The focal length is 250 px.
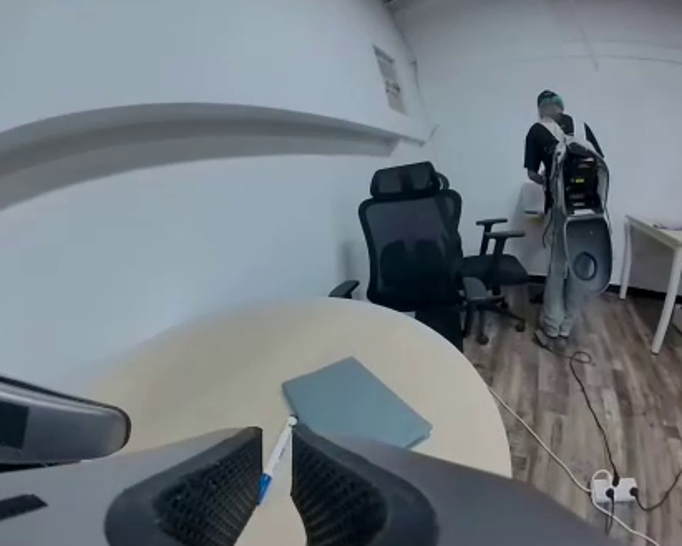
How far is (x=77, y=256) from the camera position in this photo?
49.7 centimetres

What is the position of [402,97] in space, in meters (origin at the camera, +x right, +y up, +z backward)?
(0.630, 1.622, -2.170)

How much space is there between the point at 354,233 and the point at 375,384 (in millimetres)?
1412

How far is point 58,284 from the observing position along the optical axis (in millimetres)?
447

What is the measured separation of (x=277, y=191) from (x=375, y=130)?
1058 millimetres

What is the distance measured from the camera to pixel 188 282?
32.31 inches

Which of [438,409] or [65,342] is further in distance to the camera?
[65,342]

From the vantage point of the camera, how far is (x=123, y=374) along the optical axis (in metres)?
0.49

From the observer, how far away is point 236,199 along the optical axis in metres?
0.99

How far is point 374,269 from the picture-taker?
1.48 meters

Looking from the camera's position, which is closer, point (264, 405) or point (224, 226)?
point (264, 405)

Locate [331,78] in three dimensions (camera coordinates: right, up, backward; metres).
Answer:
(-0.004, 1.113, -1.290)

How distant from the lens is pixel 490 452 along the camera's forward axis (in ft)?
0.93

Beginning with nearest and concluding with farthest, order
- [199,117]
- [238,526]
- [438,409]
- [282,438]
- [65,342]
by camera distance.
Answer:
[238,526], [282,438], [438,409], [65,342], [199,117]

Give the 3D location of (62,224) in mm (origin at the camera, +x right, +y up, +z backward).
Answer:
(-802, 178, -456)

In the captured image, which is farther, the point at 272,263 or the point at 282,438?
the point at 272,263

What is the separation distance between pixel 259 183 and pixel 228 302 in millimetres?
566

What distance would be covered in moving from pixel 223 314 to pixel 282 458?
2.100 feet

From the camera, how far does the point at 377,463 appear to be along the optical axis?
6.9 centimetres

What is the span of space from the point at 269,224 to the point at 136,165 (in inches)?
24.64

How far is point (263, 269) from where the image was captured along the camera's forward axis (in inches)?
44.09

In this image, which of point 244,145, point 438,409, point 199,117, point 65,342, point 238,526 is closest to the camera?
point 238,526

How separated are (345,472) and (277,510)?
0.28 m
